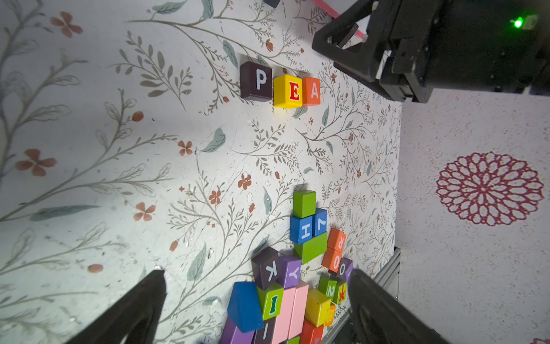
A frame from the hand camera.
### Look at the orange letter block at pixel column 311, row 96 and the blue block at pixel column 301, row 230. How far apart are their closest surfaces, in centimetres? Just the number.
13.1

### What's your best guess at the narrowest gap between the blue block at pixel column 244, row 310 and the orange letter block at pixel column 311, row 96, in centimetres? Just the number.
19.9

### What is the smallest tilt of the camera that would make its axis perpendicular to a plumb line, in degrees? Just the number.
47

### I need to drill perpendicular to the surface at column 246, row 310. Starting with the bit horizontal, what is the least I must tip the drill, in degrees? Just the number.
47

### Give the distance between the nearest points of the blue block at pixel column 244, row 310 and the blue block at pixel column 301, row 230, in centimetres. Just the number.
6.9

